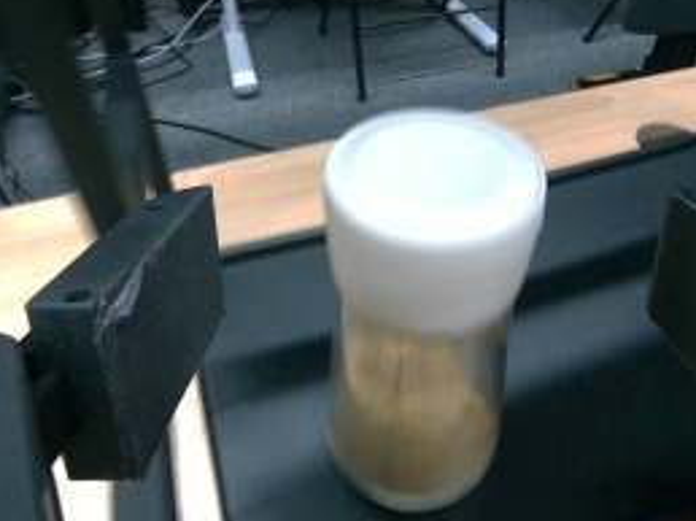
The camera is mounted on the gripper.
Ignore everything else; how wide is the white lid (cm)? Around 5.0 centimetres
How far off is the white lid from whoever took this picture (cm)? Around 14.2 centimetres
